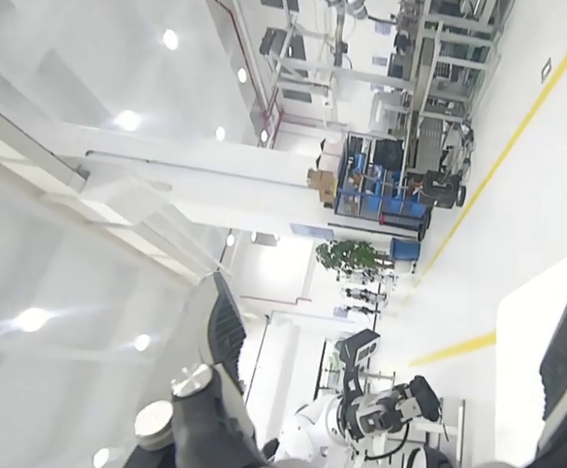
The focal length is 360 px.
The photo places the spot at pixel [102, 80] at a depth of 4.9 meters.
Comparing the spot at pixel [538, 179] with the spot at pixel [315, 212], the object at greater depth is the spot at pixel [315, 212].
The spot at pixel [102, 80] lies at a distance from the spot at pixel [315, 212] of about 2.9 meters.
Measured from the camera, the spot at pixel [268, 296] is 7.7 meters away.
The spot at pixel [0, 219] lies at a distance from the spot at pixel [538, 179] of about 5.2 meters.
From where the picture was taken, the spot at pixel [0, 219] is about 4.8 meters away.
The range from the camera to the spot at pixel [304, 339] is 7.2 meters.
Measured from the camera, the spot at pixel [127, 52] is 5.1 meters away.
